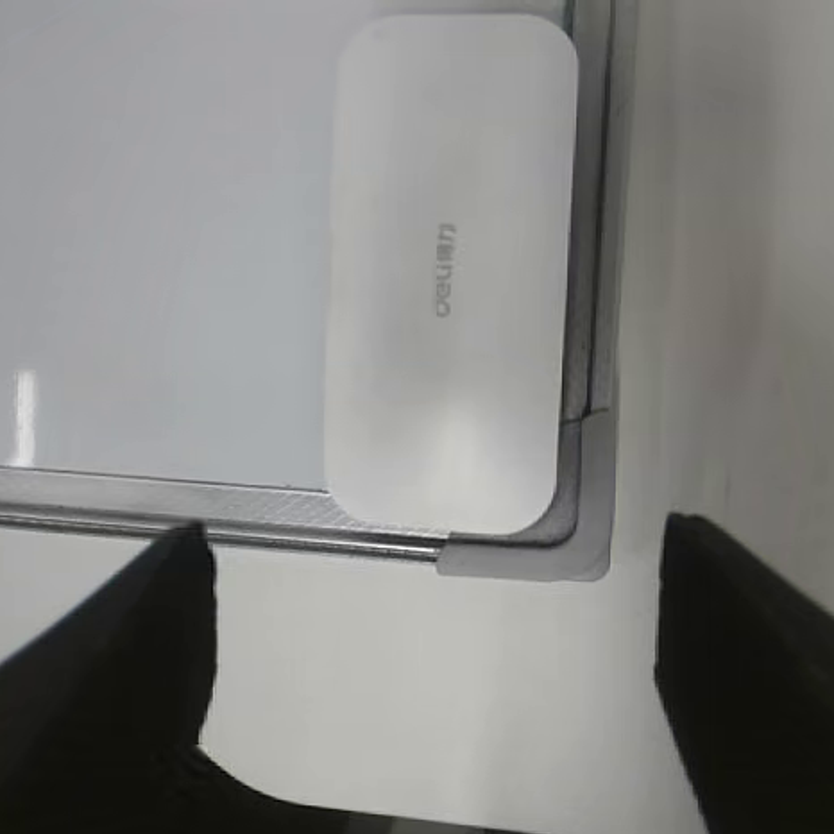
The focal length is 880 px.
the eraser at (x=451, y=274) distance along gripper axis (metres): 0.12
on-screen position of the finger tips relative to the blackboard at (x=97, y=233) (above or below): below
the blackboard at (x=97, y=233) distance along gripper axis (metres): 0.17
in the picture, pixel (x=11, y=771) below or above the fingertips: below
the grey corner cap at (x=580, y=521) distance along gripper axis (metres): 0.10
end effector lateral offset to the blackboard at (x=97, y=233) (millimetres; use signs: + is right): -98
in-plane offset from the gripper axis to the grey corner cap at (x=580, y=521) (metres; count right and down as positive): +0.04, +0.06
